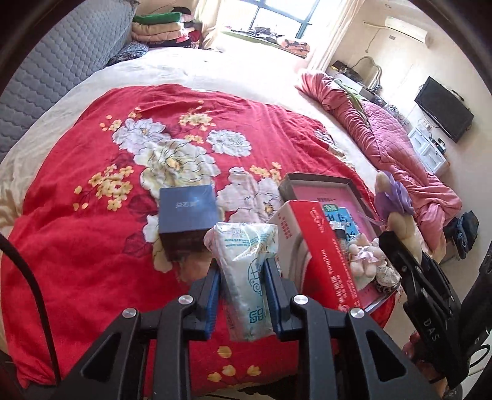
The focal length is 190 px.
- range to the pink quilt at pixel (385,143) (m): 0.671
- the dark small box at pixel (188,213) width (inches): 2.8
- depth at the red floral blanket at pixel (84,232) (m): 0.204
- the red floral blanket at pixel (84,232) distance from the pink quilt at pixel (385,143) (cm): 108.8
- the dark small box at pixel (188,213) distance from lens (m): 0.219
